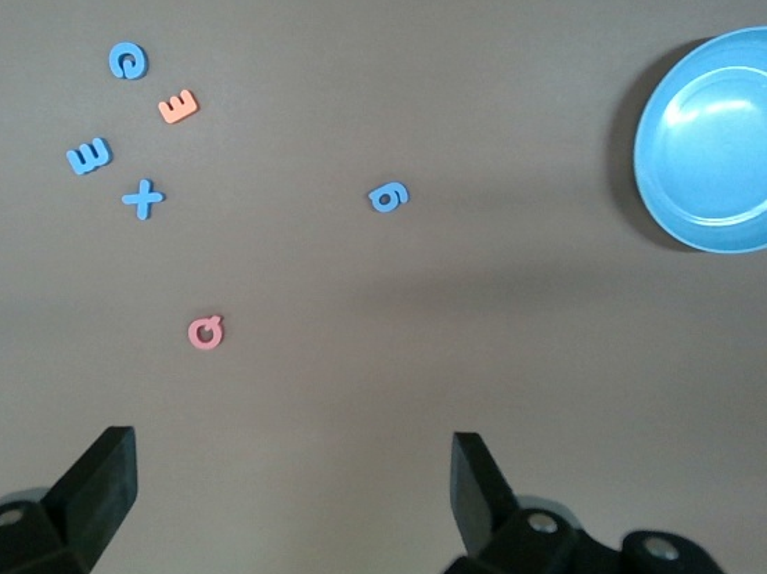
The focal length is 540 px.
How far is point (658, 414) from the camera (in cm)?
55.4
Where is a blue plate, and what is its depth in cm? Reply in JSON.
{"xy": [701, 141], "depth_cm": 49.2}
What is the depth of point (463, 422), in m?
0.556
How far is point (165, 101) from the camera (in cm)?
49.3
